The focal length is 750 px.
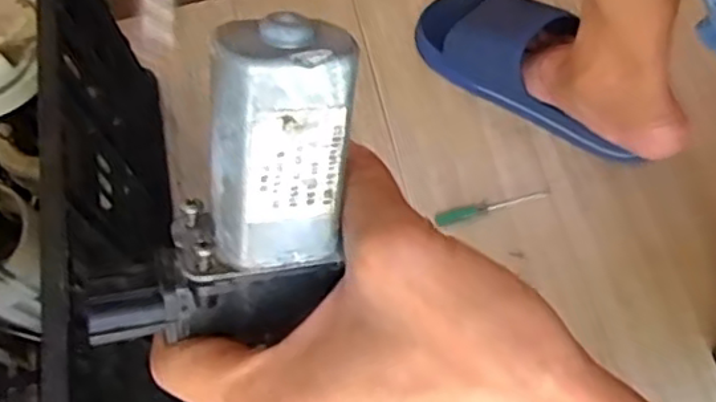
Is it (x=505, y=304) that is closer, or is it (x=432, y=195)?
(x=505, y=304)

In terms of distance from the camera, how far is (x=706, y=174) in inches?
30.74

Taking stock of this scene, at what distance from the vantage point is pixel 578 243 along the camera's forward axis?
2.416ft

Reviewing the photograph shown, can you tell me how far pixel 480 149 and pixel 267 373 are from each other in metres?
0.586

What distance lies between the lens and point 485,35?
74.6 cm

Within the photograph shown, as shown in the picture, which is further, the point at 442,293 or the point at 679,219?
the point at 679,219

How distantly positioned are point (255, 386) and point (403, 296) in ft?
0.158

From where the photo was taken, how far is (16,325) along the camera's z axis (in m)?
0.668

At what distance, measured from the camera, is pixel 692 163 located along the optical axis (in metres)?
0.781

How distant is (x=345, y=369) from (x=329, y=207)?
44 mm

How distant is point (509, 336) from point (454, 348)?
15 mm

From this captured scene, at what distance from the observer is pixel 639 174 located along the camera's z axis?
0.770 meters

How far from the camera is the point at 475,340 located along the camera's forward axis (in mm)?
197

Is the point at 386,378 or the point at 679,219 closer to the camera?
the point at 386,378

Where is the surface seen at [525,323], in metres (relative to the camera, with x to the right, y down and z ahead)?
(0.045, 0.032, 0.199)

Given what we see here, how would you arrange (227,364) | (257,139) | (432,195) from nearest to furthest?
1. (257,139)
2. (227,364)
3. (432,195)

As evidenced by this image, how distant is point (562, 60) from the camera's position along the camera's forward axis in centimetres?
66.8

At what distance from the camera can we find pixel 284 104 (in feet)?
0.616

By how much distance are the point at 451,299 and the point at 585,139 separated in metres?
0.583

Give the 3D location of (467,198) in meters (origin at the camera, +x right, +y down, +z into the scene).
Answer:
(0.110, -0.003, 0.746)

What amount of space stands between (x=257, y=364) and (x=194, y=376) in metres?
0.020

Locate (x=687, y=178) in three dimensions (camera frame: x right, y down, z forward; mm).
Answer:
(348, -24, 776)

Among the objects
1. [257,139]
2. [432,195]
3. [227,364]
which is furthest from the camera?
[432,195]
